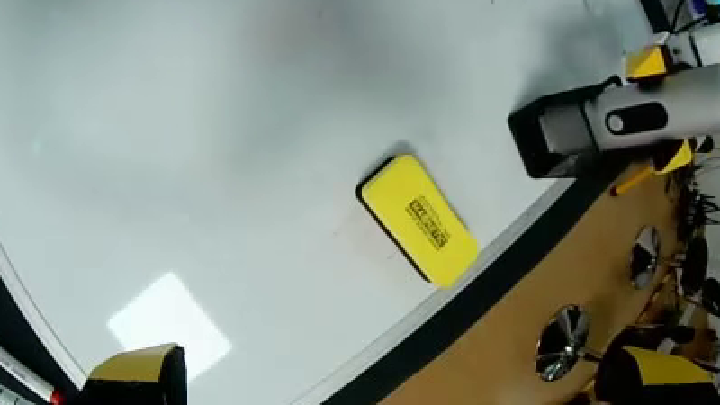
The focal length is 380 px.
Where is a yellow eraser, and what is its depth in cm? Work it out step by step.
Position in the image: (400, 195)
Endpoints: (394, 242), (447, 202)
Apparent span = √((447 - 394)² + (242 - 202)²) = 66 px
Actual span ≈ 5.3 cm
Distance = focal length × actual span / apparent span = 380 × 5.3 / 66 = 30.5 cm
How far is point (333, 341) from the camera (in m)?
0.291
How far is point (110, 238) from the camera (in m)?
0.215
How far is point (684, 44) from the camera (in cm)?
24.9
